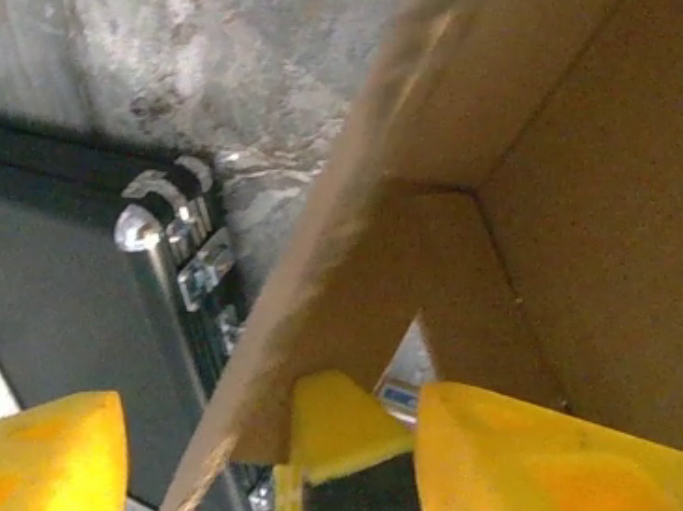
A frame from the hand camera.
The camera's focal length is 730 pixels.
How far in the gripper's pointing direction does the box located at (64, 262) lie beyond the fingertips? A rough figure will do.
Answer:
25 centimeters
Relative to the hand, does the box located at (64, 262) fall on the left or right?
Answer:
left
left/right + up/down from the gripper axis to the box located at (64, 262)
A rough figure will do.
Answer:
left: 10 centimeters, down: 14 centimeters
